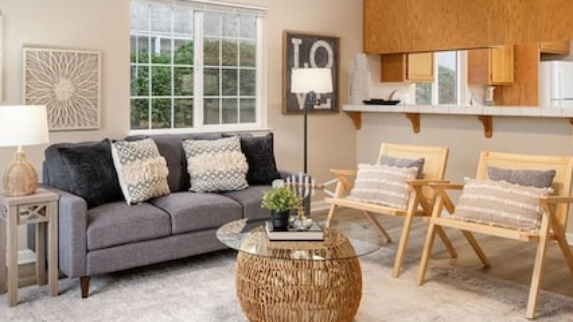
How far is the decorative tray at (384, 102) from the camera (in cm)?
587.1
